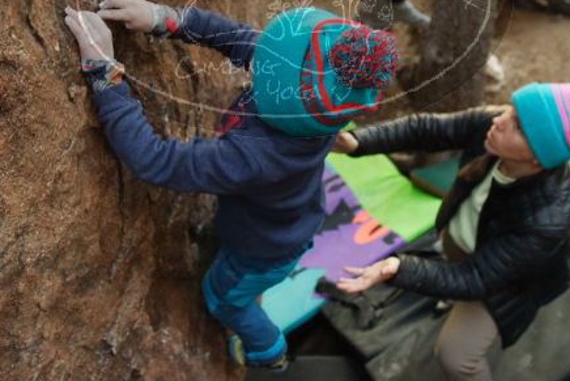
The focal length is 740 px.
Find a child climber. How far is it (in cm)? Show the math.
Position in the image: (243, 140)
Endpoints: (225, 17), (283, 368)
Size in the image = √((283 − 225)² + (368 − 17)²) = 356 px
Actual size ≈ 70.9 cm
Distance = focal length × actual size ÷ size in the image = 740 × 70.9 ÷ 356 = 147.4 cm
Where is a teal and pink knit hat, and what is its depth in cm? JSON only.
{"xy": [569, 121], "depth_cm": 167.6}
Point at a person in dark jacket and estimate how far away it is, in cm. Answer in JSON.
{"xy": [493, 227], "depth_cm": 188.5}
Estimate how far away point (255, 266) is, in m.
1.80
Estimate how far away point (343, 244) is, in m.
2.87
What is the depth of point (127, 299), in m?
1.70
